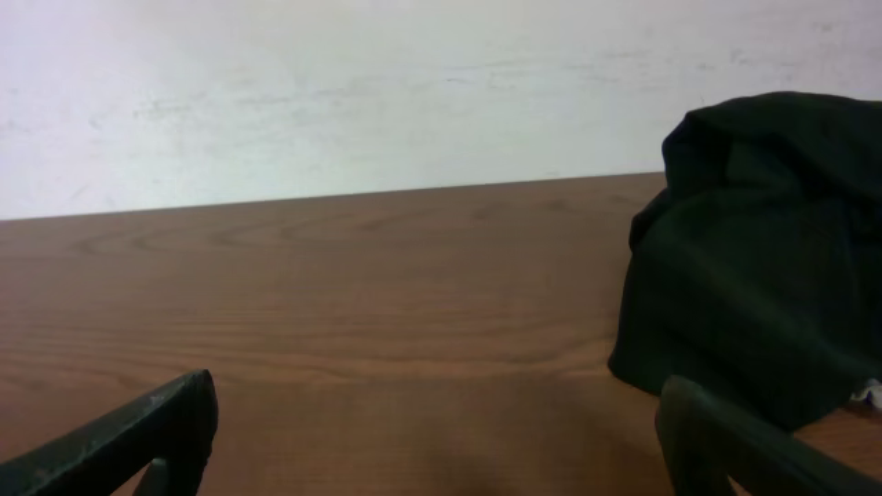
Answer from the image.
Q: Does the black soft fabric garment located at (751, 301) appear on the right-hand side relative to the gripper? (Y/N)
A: Y
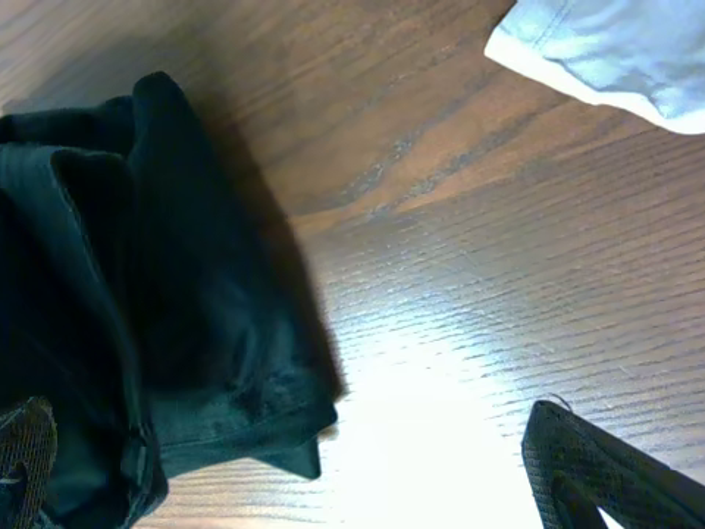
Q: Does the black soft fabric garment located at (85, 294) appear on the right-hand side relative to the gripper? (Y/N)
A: N
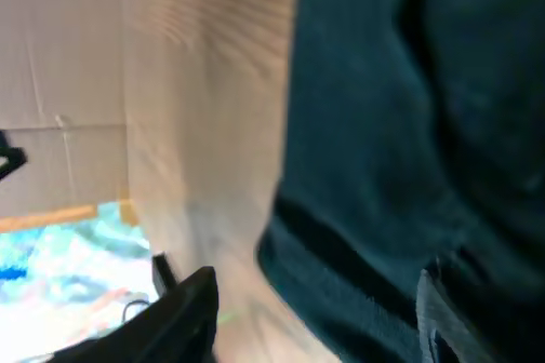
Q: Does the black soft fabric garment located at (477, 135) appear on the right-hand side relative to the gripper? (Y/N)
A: Y
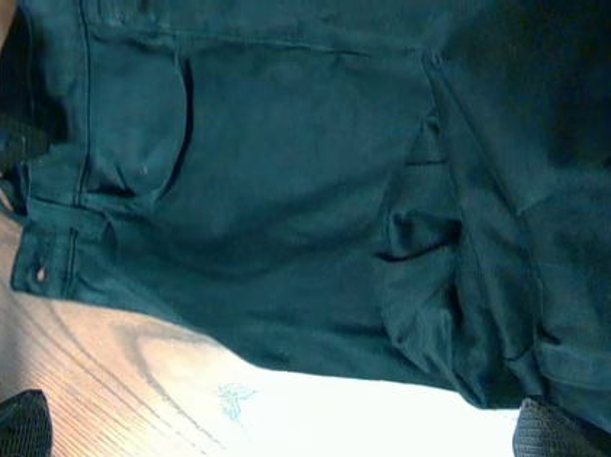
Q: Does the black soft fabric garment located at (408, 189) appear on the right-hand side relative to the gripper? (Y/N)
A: Y
